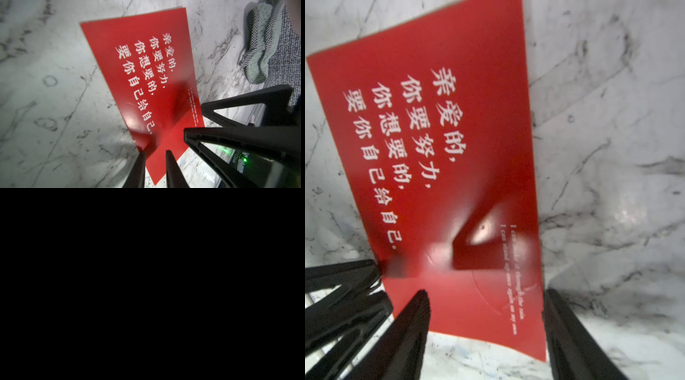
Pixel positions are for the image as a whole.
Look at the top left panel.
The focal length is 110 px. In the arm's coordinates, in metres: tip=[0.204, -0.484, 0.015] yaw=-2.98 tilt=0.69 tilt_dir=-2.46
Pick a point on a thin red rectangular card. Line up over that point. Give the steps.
Thin red rectangular card: at (146, 73)
Where the gripper would land: (153, 155)
Error right in the image: about -0.007 m
Error up in the image: about 0.068 m
Image right, in the arm's axes = (cos(yaw), sin(yaw)) = (cos(-2.98), sin(-2.98)) = (-0.987, -0.161)
Image up, in the arm's axes = (-sin(yaw), cos(yaw)) = (0.161, -0.987)
Move = error right * image right + error up * image up = -0.007 * (-0.987, -0.161) + 0.068 * (0.161, -0.987) = (0.018, -0.066) m
Target = tip + move = (0.204, -0.484) + (0.018, -0.066) = (0.222, -0.550) m
Distance to move = sqrt(0.018^2 + (-0.066)^2) = 0.068 m
Lined up to begin with (within 0.02 m)? 0.068 >= 0.02, so no
